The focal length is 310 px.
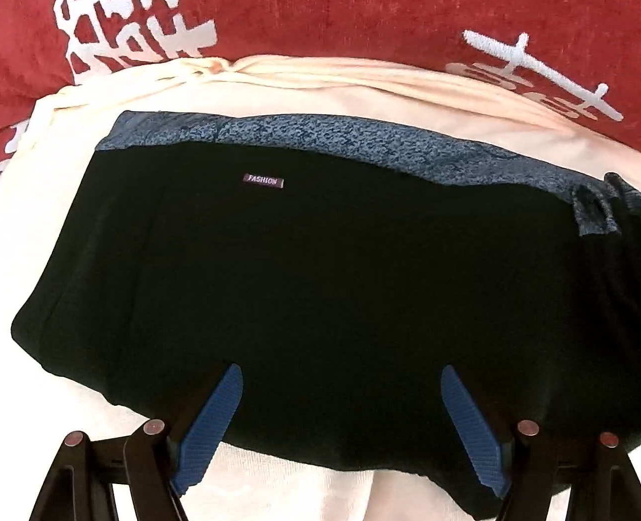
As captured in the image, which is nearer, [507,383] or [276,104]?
[507,383]

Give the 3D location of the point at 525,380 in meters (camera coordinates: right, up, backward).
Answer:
(0.103, -0.059, -0.121)

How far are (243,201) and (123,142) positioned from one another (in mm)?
116

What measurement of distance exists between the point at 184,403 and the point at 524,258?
0.173m

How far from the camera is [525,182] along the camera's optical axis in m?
0.159

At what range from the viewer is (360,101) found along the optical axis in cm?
21.5

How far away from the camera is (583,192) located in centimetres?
14.9

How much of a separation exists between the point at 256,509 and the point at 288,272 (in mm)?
142

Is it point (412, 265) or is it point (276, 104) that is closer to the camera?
point (412, 265)

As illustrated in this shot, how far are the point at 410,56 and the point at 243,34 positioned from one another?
0.125m

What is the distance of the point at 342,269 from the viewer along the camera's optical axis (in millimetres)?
151

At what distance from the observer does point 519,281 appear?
14.1 centimetres

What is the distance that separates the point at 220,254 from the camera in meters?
0.155

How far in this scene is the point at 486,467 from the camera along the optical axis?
59mm

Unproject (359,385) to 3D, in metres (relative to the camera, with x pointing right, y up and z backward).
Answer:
(0.017, -0.057, -0.132)

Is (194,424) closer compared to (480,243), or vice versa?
(194,424)

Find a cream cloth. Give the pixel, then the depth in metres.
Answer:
(338, 514), 0.130 metres

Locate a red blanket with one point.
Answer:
[388,1]

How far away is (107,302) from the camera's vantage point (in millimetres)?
149

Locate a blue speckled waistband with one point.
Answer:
[388, 145]
